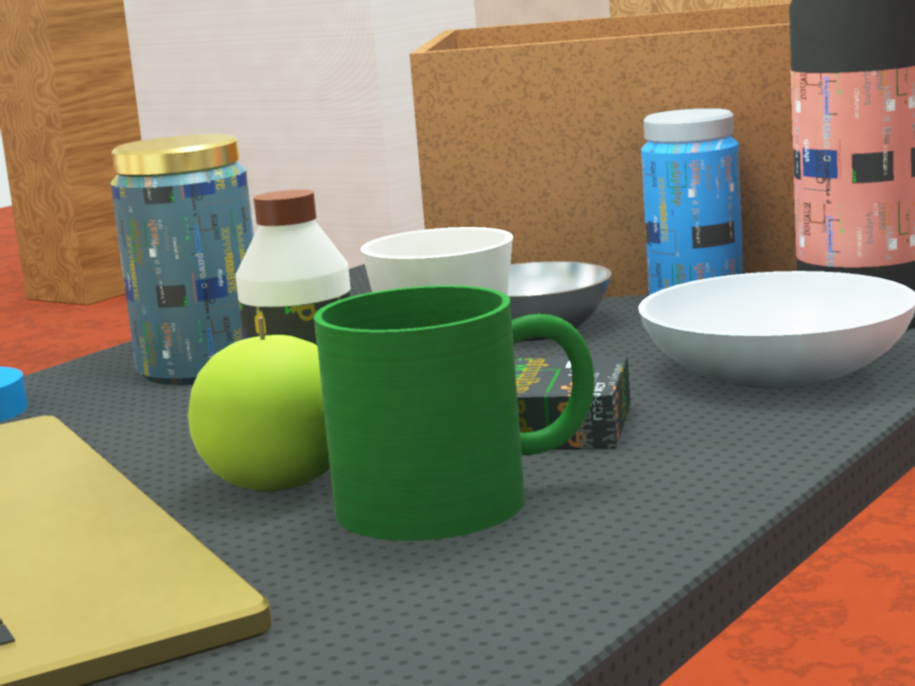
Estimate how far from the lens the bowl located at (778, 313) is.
904 millimeters.

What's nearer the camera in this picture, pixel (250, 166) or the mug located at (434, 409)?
The mug located at (434, 409).

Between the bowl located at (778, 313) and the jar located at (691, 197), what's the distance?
109 millimeters.

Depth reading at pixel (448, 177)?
1049 millimeters.

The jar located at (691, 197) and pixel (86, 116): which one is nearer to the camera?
The jar located at (691, 197).

